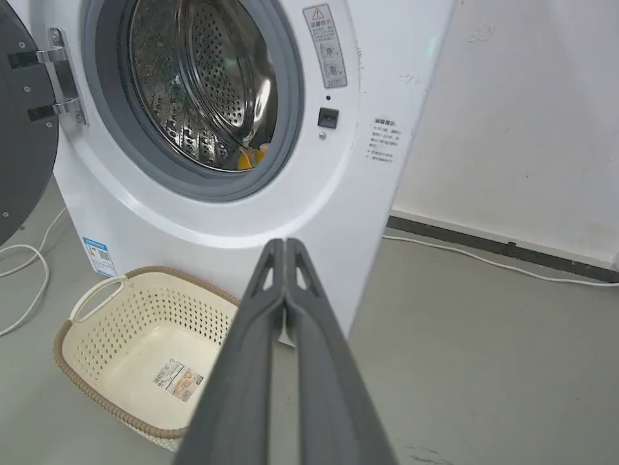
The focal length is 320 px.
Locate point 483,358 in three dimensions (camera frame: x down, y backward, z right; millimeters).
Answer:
(271, -712, 374)

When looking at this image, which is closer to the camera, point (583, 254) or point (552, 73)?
point (552, 73)

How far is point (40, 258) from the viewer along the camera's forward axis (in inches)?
30.31

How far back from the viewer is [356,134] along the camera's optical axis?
0.360 metres

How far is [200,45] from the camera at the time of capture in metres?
0.737

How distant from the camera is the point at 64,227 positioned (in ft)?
2.899

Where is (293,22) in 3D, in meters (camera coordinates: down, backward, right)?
(-0.223, -0.331, -0.018)

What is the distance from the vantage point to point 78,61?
0.426 metres

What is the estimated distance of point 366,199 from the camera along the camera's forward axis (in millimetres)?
402

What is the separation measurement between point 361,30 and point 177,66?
619 mm

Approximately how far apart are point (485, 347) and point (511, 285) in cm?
25.1

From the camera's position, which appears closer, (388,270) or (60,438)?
(60,438)

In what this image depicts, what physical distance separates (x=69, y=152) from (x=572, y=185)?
1.128 meters

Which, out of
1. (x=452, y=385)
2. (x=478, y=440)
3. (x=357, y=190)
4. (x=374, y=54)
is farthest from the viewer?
(x=452, y=385)

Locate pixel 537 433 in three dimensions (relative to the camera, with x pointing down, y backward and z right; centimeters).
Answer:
(36.6, -59.6, 41.5)

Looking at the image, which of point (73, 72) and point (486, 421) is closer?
point (73, 72)

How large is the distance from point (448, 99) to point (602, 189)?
0.440 m

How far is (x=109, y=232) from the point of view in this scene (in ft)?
2.005

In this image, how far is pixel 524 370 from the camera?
700 millimetres

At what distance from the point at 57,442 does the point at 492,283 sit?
1031 millimetres

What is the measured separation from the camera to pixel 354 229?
431mm

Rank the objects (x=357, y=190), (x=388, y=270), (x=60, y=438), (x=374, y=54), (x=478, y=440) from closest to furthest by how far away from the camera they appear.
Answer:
(x=374, y=54)
(x=357, y=190)
(x=60, y=438)
(x=478, y=440)
(x=388, y=270)

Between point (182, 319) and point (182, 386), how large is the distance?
0.134 meters
